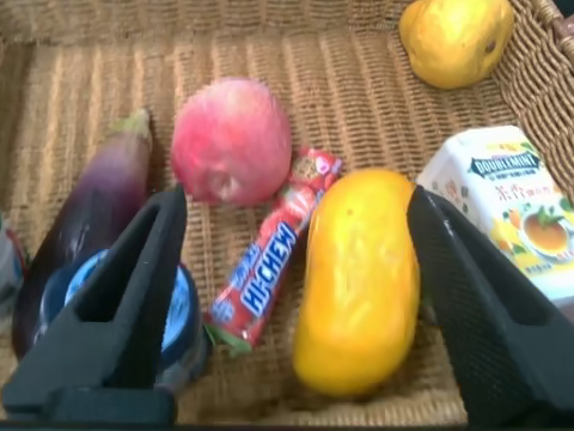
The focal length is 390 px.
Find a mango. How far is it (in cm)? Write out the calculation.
Location: (358, 281)
Edges: (343, 397), (380, 169)
Span in the image = sqrt((380 - 343)**2 + (397 - 169)**2) = 231 px
Real span ~ 11.4 cm
Depth = focal length * real span / span in the image = 390 * 11.4 / 231 = 19.2 cm
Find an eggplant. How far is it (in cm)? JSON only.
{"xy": [98, 210], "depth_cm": 19.5}
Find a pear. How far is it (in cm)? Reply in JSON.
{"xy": [456, 35], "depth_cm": 26.0}
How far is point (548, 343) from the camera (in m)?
0.07
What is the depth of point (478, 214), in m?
0.16
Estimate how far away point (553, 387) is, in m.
0.07
